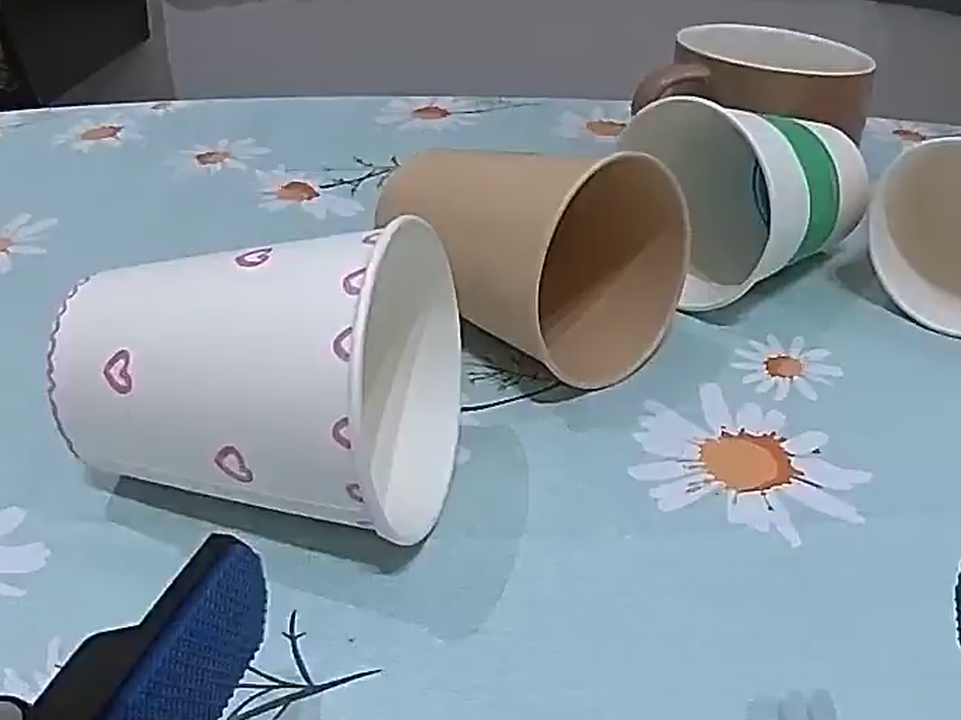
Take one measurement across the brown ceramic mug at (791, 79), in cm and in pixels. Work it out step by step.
Physical size ≈ 9.3 cm
Edge pixels: (672, 60), (873, 92)
Size in the image = √((873 - 672)² + (92 - 60)²) = 204 px
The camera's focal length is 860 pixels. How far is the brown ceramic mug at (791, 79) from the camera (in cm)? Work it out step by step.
Distance from the camera = focal length · physical size / size in the image = 860 · 9.3 / 204 = 39.2 cm
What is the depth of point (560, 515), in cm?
21.1
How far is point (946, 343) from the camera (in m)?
0.30
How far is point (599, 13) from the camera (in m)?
1.00
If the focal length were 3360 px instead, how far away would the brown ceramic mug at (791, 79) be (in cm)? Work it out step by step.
Distance from the camera = focal length · physical size / size in the image = 3360 · 9.3 / 204 = 153.2 cm
